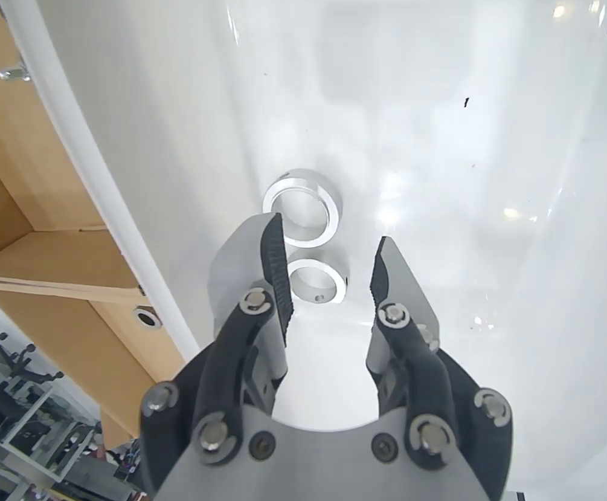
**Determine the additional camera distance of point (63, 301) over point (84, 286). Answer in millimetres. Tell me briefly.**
131 millimeters, approximately.

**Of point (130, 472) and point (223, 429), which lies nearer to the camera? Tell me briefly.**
Point (223, 429) is the nearer one.

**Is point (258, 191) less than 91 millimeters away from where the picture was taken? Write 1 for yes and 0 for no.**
0

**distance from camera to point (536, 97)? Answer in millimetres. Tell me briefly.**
Point (536, 97) sits about 122 millimeters away.

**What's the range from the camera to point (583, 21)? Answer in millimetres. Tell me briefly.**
101 millimeters or so.

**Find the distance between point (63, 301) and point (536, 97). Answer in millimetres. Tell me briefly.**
About 444 millimeters.

